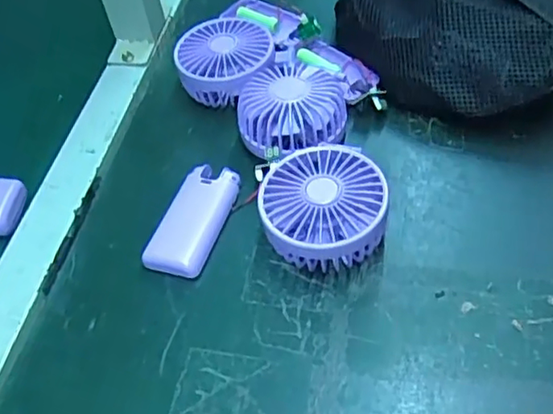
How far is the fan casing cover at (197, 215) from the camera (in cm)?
44.0
